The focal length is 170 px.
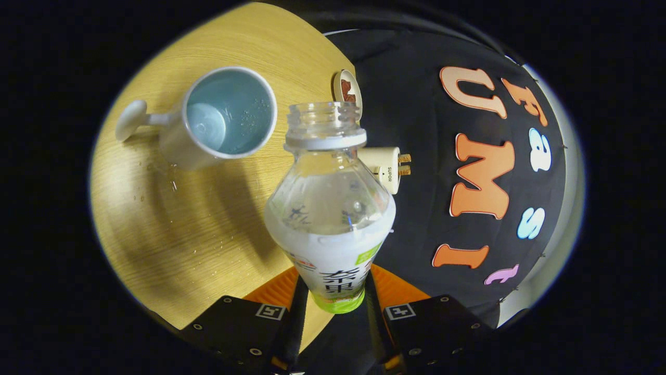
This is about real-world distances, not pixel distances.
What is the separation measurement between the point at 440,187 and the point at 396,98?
1.511 ft

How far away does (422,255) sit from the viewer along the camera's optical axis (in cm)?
65.4

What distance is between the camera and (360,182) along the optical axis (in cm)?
7.4

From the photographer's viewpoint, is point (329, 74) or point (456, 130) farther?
point (456, 130)

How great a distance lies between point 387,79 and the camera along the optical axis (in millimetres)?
580

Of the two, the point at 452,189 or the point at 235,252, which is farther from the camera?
the point at 452,189

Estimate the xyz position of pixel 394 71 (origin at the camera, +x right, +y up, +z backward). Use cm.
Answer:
(25.6, 64.9, -55.1)

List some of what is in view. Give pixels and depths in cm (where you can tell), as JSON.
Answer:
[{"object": "round coaster", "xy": [347, 90], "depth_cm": 47.4}, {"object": "wooden table", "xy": [171, 224]}, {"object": "uncapped clear plastic bottle", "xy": [331, 208]}, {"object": "white cup", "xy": [228, 117]}]

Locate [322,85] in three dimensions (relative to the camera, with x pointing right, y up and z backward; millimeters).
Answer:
(-43, 351, -385)

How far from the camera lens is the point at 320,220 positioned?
0.215 feet

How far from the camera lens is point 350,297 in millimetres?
111

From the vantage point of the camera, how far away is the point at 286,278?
11.3 cm

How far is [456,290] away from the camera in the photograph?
59.1 centimetres

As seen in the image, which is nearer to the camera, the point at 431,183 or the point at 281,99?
the point at 281,99

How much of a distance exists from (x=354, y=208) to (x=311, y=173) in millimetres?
24

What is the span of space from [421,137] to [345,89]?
0.357 metres

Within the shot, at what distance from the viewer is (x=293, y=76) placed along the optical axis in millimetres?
294

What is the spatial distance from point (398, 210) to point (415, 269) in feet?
1.149
